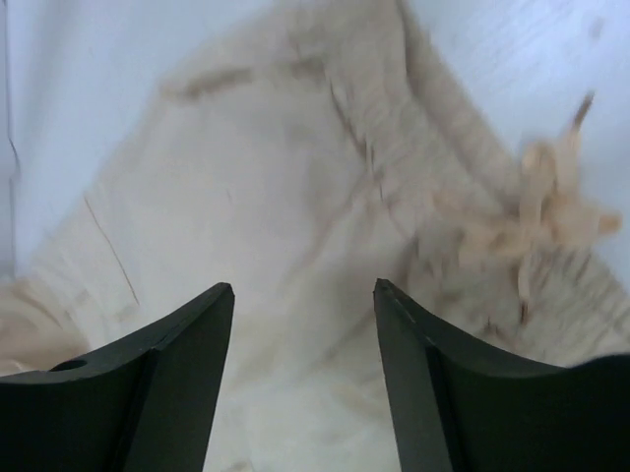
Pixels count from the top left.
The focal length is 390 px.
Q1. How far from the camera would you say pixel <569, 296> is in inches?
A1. 7.1 inches

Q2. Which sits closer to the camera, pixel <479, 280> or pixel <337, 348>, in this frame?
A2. pixel <479, 280>

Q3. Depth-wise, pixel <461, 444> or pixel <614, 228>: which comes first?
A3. pixel <461, 444>

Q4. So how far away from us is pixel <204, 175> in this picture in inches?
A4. 11.2 inches

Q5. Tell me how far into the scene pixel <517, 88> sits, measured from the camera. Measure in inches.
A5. 6.6 inches

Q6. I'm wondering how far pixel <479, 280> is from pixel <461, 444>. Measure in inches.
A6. 5.9 inches

